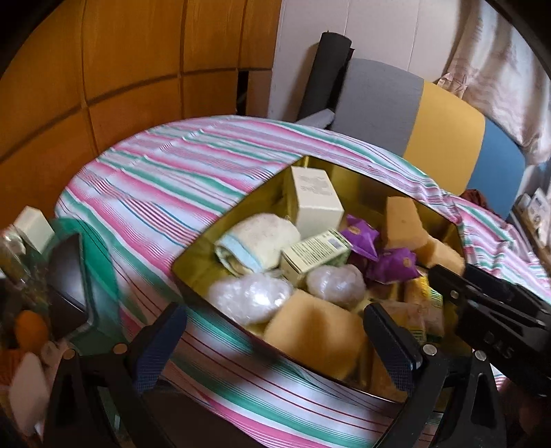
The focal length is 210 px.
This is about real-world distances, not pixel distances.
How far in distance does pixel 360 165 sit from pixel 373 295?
32.4 cm

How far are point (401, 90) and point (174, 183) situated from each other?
102.2 centimetres

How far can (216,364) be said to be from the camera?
15.1 cm

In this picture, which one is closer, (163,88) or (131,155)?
(131,155)

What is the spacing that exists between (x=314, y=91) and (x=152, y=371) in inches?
47.92

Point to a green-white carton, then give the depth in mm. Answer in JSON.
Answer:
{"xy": [314, 253], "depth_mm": 195}

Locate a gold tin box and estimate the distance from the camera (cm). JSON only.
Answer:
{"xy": [193, 267], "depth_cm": 18.3}

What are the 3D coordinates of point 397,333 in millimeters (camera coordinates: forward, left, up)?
(75, -54, -40)

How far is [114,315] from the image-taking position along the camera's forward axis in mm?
168

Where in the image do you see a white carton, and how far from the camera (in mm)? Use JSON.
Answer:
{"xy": [314, 200], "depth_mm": 224}

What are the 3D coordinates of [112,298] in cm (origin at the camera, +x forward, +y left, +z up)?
(17.9, 18.0, -6.4)

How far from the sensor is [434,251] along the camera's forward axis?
0.198m

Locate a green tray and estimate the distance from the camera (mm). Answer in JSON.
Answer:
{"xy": [100, 262], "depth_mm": 205}

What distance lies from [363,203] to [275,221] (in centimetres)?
18.6

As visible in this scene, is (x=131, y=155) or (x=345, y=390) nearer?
(x=345, y=390)

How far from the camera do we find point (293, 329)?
0.137 metres

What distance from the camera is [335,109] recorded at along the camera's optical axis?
33.58 inches

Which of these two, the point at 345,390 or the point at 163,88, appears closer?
the point at 345,390

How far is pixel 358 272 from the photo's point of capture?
0.182 metres

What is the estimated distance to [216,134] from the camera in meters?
0.477

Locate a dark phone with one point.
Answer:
(67,276)

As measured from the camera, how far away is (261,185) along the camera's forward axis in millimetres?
241

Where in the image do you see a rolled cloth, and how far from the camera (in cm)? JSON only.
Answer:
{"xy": [258, 243], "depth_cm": 18.8}
